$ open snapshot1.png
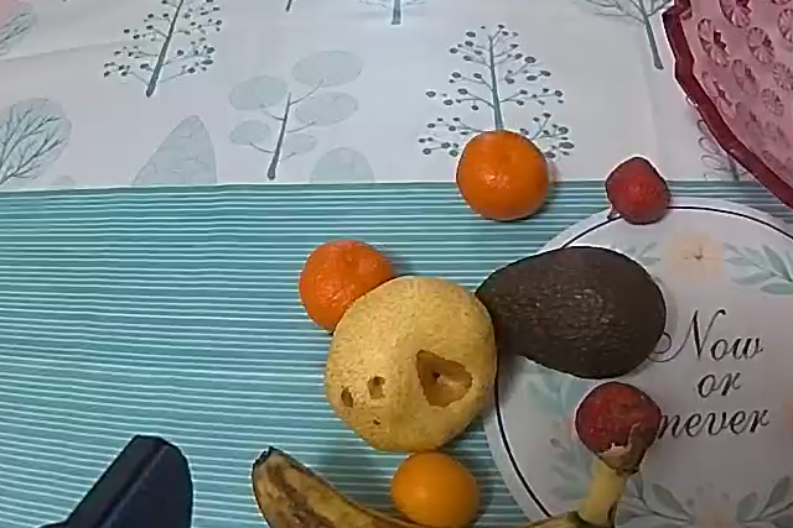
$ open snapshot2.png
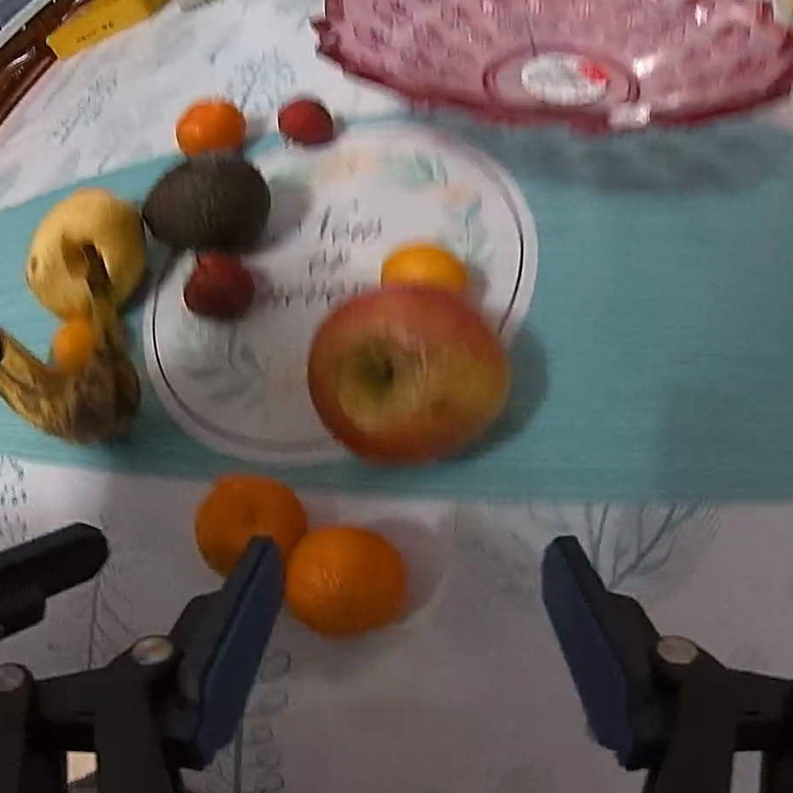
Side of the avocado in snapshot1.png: right.
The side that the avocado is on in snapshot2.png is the left.
